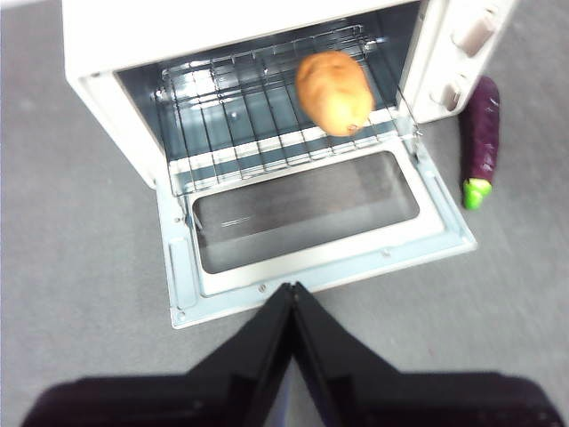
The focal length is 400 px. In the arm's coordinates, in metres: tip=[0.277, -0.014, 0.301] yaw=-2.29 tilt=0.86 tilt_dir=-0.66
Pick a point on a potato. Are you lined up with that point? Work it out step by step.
Potato: pixel (332, 88)
Spot straight below the gripper: (315, 394)
Gap right in the picture ≈ 0.026 m
Gap up in the picture ≈ 0.234 m
Picture right, in the arm's axes = (cos(yaw), sin(yaw)) = (cos(-2.29), sin(-2.29)) = (-0.659, -0.752)
Picture up, in the arm's axes = (-sin(yaw), cos(yaw)) = (0.752, -0.659)
Move = gap right * picture right + gap up * picture up = 0.026 * (-0.659, -0.752) + 0.234 * (0.752, -0.659) = (0.159, -0.174) m
New position = tip + move = (0.277, -0.014) + (0.159, -0.174) = (0.436, -0.188) m
Length of the move = sqrt(0.159^2 + (-0.174)^2) = 0.236 m
Lined up (within 0.02 m)? 0.236 >= 0.02, so no
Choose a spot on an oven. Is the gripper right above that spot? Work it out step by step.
Oven: pixel (271, 200)
Spot straight below the gripper: (315, 394)
Gap right in the picture ≈ -0.043 m
Gap up in the picture ≈ 0.203 m
Picture right, in the arm's axes = (cos(yaw), sin(yaw)) = (cos(-2.29), sin(-2.29)) = (-0.659, -0.752)
Picture up, in the arm's axes = (-sin(yaw), cos(yaw)) = (0.752, -0.659)
Move = gap right * picture right + gap up * picture up = -0.043 * (-0.659, -0.752) + 0.203 * (0.752, -0.659) = (0.181, -0.101) m
New position = tip + move = (0.277, -0.014) + (0.181, -0.101) = (0.458, -0.115) m
Length of the move = sqrt(0.181^2 + (-0.101)^2) = 0.207 m
Lined up (within 0.02 m)? 0.207 >= 0.02, so no
